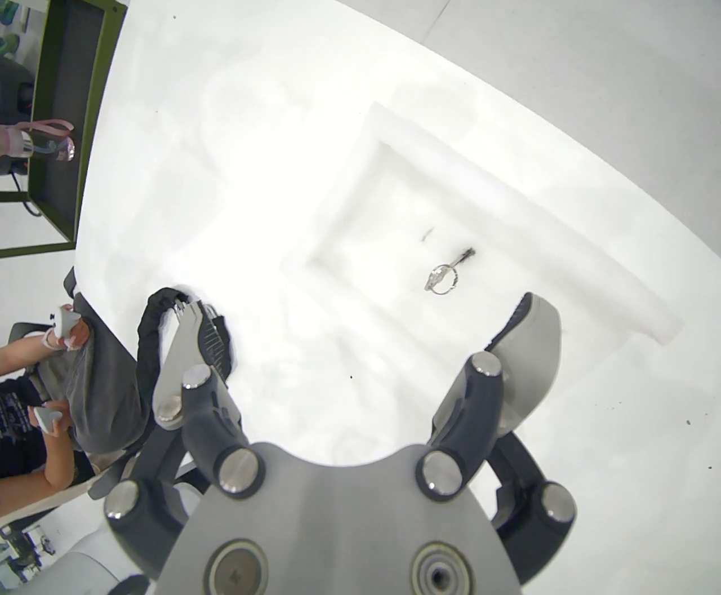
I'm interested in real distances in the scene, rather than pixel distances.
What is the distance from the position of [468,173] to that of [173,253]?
0.38 metres

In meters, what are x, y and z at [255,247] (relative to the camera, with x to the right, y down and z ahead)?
(-0.111, -0.049, 0.316)

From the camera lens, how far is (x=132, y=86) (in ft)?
1.11

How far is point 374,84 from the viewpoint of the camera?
224 mm

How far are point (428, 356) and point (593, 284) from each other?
142 millimetres

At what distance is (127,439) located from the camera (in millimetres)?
582

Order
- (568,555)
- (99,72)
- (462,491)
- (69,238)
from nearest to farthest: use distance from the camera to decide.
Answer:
(462,491)
(568,555)
(99,72)
(69,238)

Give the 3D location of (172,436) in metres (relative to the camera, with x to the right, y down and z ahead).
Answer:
(-0.052, 0.043, 0.077)

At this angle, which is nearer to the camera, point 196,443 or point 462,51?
point 196,443

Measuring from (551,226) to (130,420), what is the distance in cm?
82.4

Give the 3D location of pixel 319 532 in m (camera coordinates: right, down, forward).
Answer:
(-0.005, 0.044, 0.047)

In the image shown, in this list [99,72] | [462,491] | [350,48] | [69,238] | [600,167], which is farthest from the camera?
[69,238]

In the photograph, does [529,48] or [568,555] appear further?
[568,555]

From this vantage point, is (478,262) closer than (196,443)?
No

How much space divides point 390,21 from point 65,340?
2.636 feet

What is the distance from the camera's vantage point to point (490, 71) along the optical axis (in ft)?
0.62

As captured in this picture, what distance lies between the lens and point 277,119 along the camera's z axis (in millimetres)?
267

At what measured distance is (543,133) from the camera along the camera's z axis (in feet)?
0.60

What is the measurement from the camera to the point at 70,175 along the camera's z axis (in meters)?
0.77

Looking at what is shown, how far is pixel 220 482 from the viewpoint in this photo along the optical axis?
0.179 feet

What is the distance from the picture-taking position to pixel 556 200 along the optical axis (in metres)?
0.19

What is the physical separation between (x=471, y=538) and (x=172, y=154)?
43.9cm

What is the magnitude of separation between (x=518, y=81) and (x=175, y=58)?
14.63 inches
